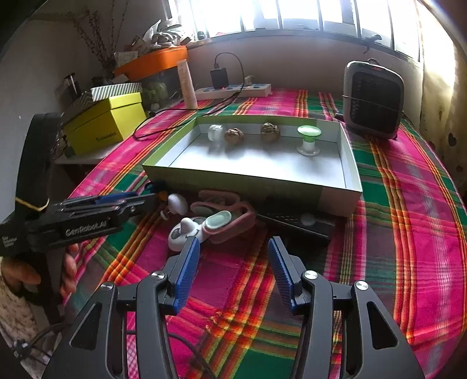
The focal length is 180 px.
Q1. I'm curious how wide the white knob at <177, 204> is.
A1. ~2.0 cm

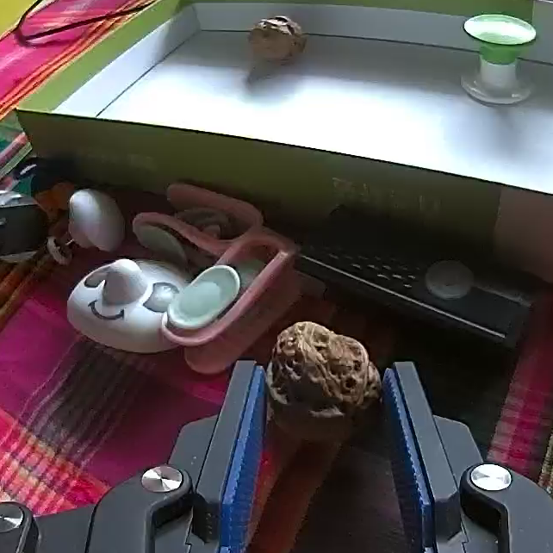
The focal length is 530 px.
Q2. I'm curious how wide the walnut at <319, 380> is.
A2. ~2.6 cm

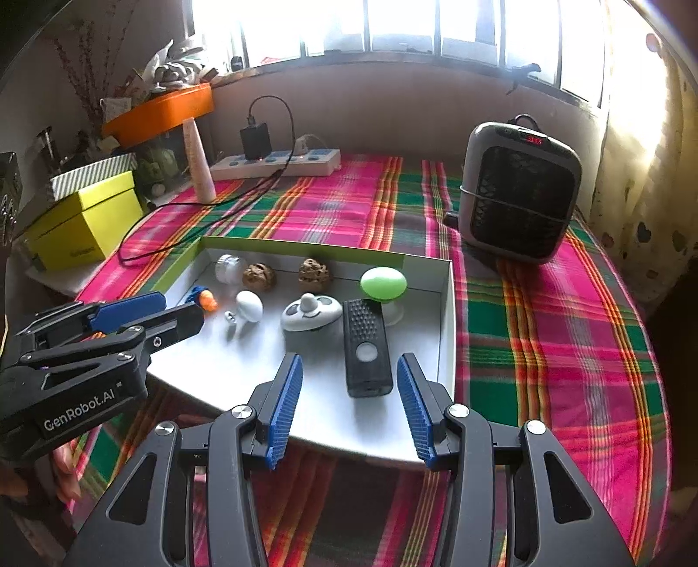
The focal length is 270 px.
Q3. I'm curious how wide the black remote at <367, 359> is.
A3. ~2.6 cm

